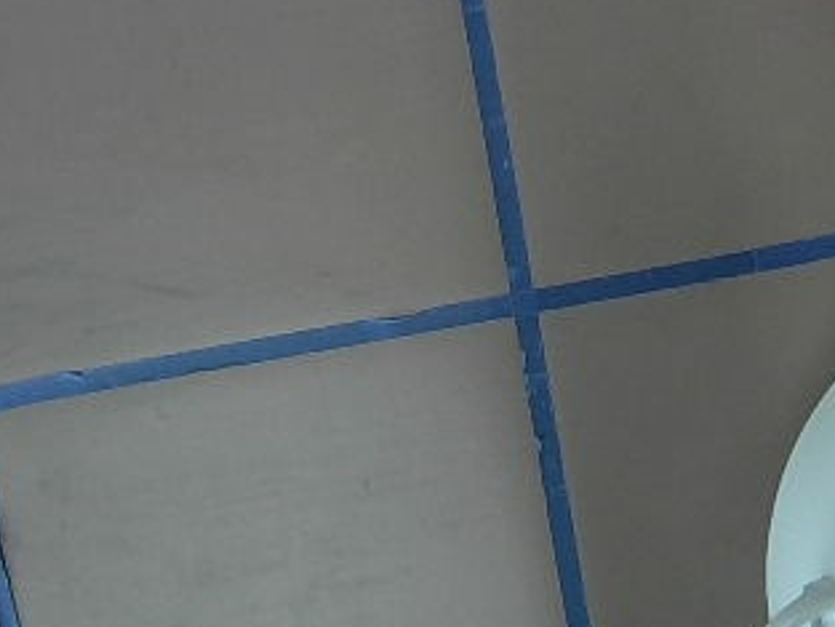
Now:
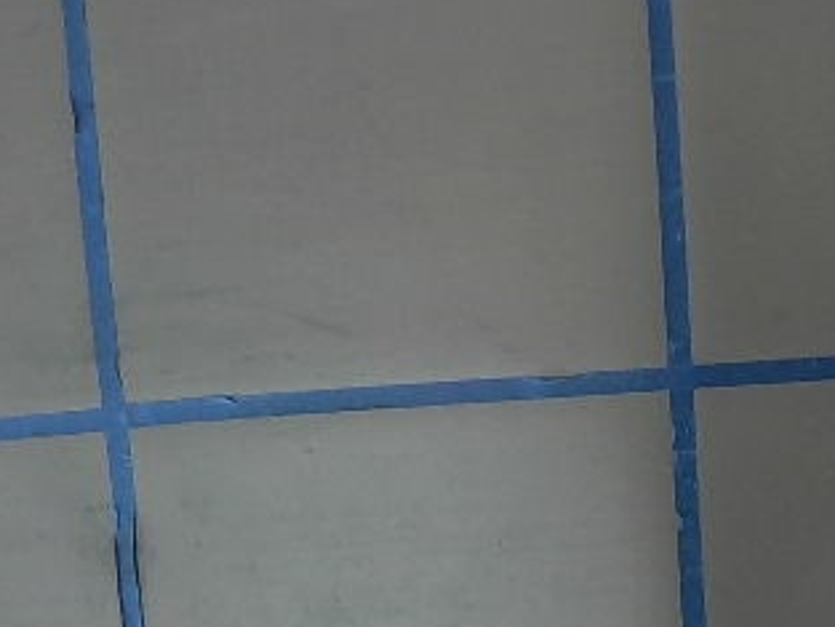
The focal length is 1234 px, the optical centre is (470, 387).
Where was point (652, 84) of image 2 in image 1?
[462, 15]
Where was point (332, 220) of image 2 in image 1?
[159, 182]
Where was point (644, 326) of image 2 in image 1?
[482, 256]
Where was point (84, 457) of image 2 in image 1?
out of view
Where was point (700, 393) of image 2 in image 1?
[545, 316]
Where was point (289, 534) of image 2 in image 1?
[154, 503]
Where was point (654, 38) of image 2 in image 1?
out of view
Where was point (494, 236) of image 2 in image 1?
[324, 182]
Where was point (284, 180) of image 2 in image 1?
[105, 147]
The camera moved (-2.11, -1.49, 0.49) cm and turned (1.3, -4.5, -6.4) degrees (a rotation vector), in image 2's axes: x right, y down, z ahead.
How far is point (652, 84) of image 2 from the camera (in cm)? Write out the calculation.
Same point in image 1: (462, 15)
Lens distortion: small
Without the rotation = (462, 15) rotated by (-1.3, 4.5, 6.4) degrees = (599, 51)
Disparity in x = 599 - 652 = -53 px
Pixels from centre = 599 - 470 = 129 px
Depth = (focal length × move right - pixels from centre × move ahead) / disparity = (1234 × (-2.11) - 129 × 0.49) / (-53) = (-2603.74 - 63.21) / (-53) = -2666.95 / (-53) = 50.3 cm
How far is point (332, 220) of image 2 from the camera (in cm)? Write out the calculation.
Same point in image 1: (159, 182)
Lens distortion: small
Without the rotation = (159, 182) rotated by (-1.3, 4.5, 6.4) degrees = (284, 186)
Disparity in x = 284 - 332 = -48 px
Pixels from centre = 284 - 470 = -186 px
Depth = (focal length × move right - pixels from centre × move ahead) / disparity = (1234 × (-2.11) - (-186) × 0.49) / (-48) = (-2603.74 - (-91.14)) / (-48) = -2512.6 / (-48) = 52.3 cm
